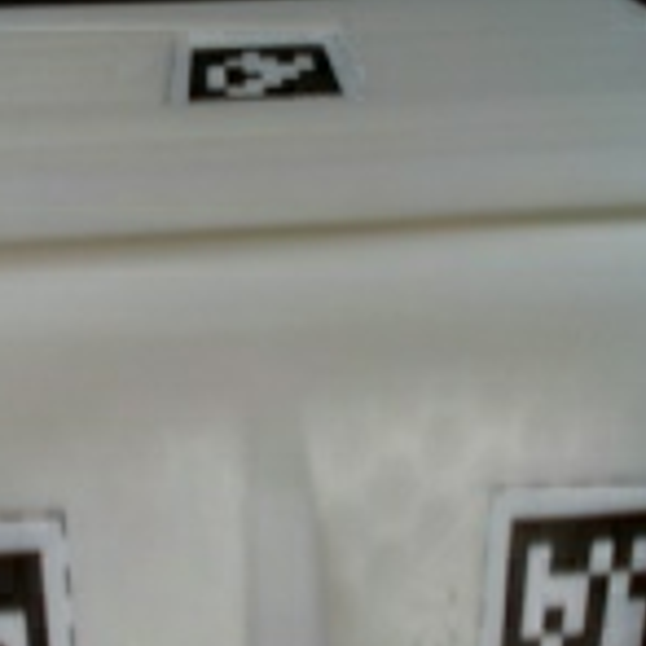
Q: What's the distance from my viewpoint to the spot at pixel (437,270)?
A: Roughly 7.5 cm
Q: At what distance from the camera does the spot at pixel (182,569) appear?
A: Roughly 8.0 cm
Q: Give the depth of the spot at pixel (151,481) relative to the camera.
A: Roughly 7.7 cm
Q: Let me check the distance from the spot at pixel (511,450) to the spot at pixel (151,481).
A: Roughly 4.1 cm
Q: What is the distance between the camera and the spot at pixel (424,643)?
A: Roughly 8.6 cm
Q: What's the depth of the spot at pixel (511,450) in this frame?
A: Roughly 8.1 cm
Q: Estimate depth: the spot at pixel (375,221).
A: Roughly 7.4 cm
